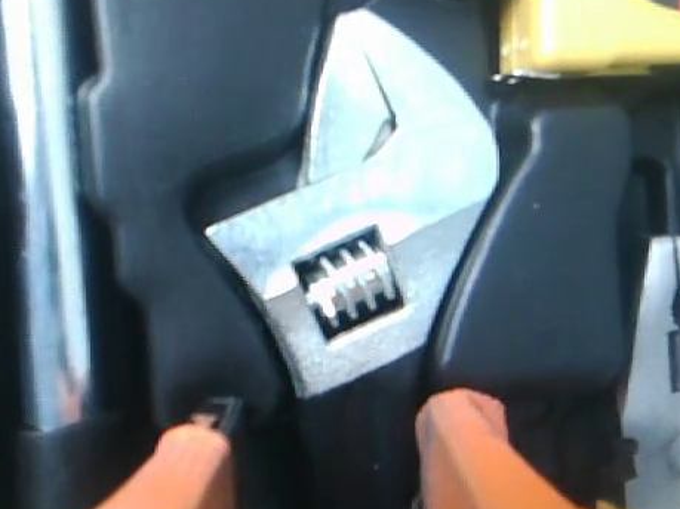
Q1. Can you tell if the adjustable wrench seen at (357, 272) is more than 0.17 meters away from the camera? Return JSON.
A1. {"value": false}

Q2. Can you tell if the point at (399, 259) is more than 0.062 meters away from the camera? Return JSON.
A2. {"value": true}

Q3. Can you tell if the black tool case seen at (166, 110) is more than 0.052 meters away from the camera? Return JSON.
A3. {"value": true}

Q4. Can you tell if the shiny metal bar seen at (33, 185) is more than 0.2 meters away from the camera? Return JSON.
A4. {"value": false}

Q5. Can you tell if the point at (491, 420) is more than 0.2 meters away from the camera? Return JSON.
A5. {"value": false}

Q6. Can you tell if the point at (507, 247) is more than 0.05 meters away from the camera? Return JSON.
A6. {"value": true}

